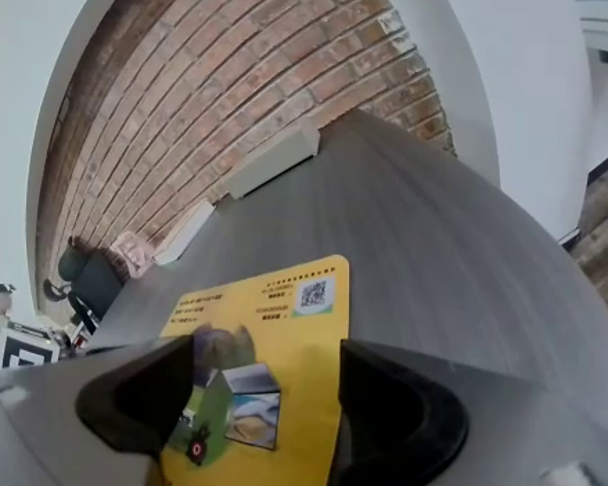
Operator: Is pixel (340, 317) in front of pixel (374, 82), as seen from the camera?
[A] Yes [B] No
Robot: [A]
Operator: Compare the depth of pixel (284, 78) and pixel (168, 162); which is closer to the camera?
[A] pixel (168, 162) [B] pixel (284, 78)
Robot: [B]
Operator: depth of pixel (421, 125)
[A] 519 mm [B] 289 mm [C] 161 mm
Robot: [A]
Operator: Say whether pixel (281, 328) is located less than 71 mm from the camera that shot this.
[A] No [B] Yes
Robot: [A]
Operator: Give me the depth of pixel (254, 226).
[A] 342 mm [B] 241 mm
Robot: [A]
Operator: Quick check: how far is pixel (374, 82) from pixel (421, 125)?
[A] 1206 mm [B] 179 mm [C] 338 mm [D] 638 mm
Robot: [B]
